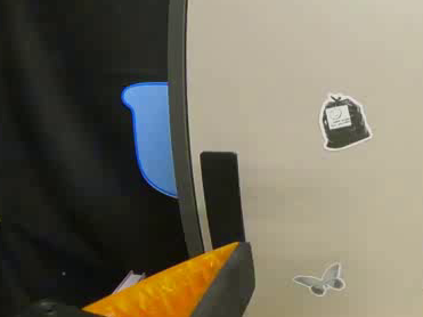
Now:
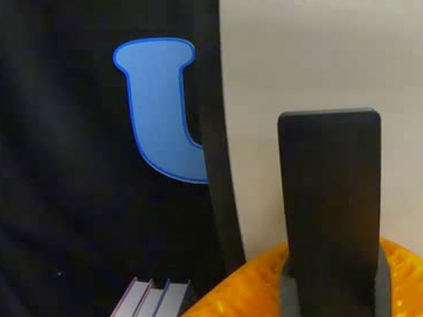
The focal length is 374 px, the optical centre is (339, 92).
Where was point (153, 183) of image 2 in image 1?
[150, 198]
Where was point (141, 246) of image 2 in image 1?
[137, 248]
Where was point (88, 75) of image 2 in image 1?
[100, 110]
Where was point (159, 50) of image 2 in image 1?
[158, 92]
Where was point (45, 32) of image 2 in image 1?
[64, 69]
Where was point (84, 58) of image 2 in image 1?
[97, 95]
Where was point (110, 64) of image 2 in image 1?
[119, 101]
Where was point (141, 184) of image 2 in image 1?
[141, 198]
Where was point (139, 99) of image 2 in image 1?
[142, 131]
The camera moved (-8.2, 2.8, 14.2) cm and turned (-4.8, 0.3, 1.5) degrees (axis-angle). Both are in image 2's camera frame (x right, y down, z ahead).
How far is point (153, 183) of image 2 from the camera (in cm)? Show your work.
Match in image 1: (150, 198)
Lens distortion: too large to triangulate
Estimated depth ~ 58.8 cm
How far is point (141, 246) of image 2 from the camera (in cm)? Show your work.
Match in image 1: (137, 248)
Lens distortion: too large to triangulate
Estimated depth ~ 59.2 cm
